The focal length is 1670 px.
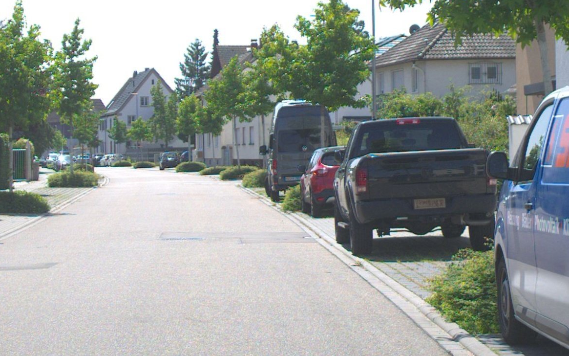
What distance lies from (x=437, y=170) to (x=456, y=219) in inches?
28.0

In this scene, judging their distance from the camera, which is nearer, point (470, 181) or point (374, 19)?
point (470, 181)

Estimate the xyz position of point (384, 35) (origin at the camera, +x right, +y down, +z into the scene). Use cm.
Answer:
(257, -364, 4320)

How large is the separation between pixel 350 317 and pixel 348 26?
28.2 metres

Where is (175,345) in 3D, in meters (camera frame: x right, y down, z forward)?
(-0.84, 1.27, 12.76)

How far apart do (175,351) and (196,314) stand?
2.76 metres

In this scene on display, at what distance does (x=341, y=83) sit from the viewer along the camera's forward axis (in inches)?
1681

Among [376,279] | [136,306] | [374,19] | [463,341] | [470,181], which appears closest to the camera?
[463,341]

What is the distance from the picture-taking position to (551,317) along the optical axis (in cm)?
1109

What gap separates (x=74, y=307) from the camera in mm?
15825

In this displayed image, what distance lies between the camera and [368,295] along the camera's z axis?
17395 millimetres

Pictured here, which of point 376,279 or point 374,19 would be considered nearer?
point 376,279

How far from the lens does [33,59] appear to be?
43440 millimetres

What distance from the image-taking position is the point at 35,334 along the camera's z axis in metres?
13.5

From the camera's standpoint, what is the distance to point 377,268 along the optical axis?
71.5ft

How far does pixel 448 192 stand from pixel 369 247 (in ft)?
5.06

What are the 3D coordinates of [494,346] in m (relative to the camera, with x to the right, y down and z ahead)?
(1.58, 1.27, 12.69)

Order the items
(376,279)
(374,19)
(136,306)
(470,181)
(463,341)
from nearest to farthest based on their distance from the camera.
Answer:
(463,341), (136,306), (376,279), (470,181), (374,19)

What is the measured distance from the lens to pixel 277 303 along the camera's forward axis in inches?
645

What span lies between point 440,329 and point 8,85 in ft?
90.5

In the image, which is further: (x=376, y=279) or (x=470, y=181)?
(x=470, y=181)

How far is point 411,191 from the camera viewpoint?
23.0 metres

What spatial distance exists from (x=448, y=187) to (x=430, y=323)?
830cm
